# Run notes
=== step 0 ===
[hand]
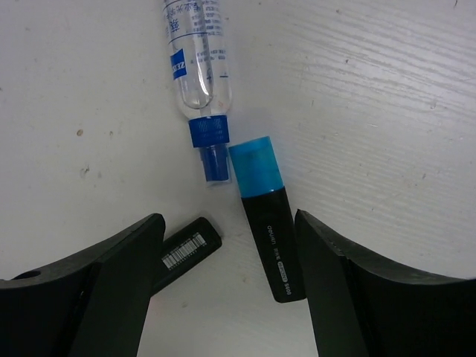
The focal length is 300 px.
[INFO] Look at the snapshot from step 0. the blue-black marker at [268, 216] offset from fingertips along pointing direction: 0.015 m
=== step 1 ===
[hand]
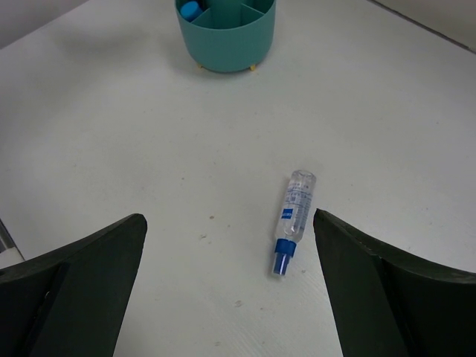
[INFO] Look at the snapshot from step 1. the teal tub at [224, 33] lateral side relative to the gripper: Left
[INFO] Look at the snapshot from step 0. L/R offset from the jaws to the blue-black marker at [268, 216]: 0.022 m to the right
